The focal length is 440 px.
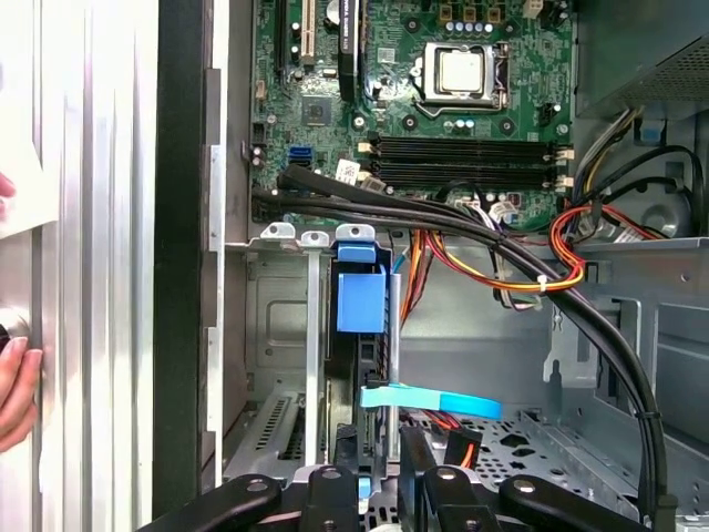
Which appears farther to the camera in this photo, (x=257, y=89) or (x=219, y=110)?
(x=257, y=89)

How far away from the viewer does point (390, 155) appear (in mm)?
330

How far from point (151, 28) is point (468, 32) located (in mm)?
250

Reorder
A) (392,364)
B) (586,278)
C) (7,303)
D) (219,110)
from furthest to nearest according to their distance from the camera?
(7,303)
(586,278)
(392,364)
(219,110)

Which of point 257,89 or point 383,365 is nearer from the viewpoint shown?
point 383,365

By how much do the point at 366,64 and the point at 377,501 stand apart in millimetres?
292

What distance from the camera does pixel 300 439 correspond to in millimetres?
263

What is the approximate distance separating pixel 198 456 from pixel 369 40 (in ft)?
1.008

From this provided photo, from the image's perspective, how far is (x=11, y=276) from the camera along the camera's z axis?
348 mm

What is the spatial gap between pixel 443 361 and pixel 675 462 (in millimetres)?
164

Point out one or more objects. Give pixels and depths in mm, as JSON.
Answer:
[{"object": "drive cage", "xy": [277, 334], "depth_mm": 351}, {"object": "disk", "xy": [370, 343], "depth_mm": 201}]

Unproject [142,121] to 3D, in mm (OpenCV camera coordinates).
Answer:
(-170, -120, 347)

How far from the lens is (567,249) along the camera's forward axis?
301mm

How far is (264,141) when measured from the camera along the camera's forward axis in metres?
0.327

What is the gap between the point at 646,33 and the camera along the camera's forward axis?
26.7 cm

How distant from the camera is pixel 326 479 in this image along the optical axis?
4.27 inches

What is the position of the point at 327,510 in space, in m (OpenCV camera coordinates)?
(-0.006, 0.051, 0.093)

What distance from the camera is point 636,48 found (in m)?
0.277
